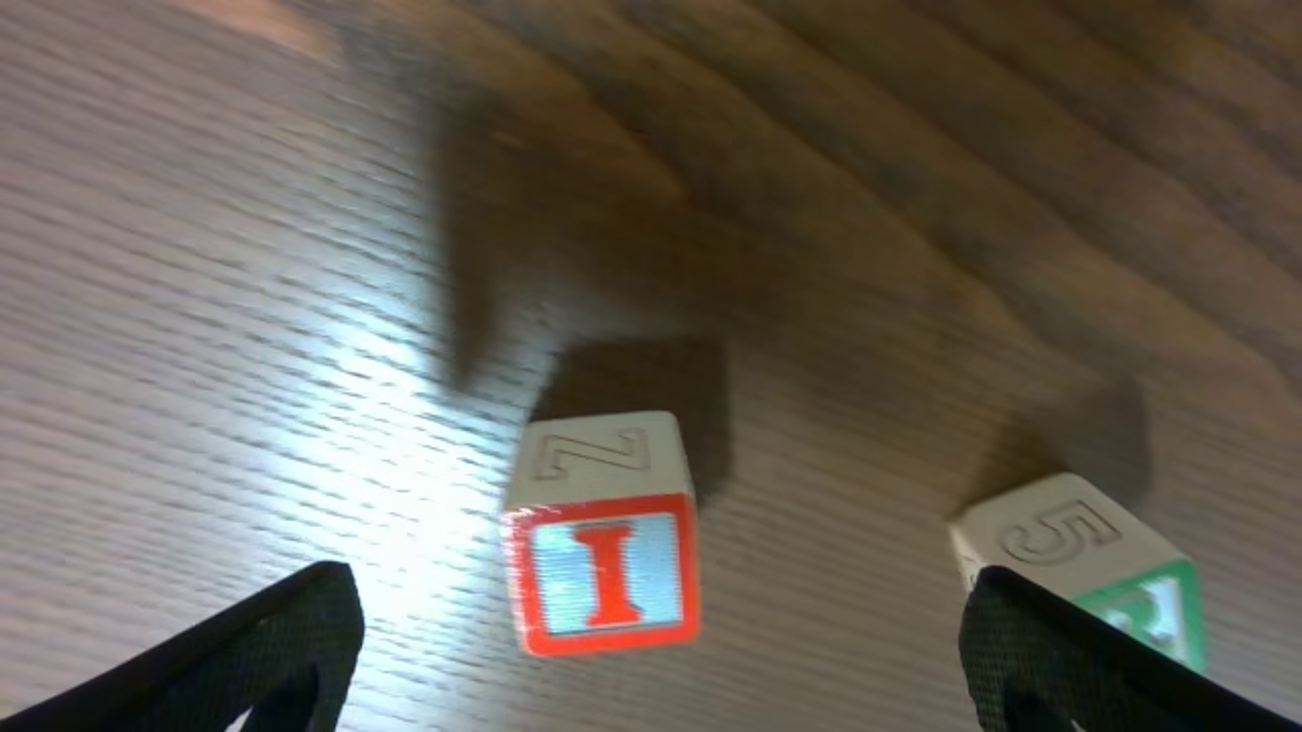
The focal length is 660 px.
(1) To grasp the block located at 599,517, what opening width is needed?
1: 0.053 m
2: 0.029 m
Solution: 2
